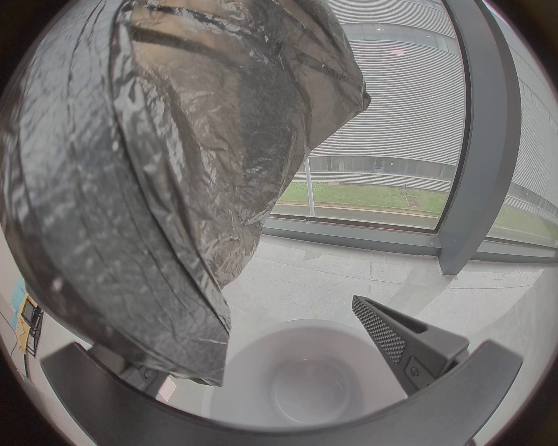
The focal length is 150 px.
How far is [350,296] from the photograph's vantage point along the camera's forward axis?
15.04 inches
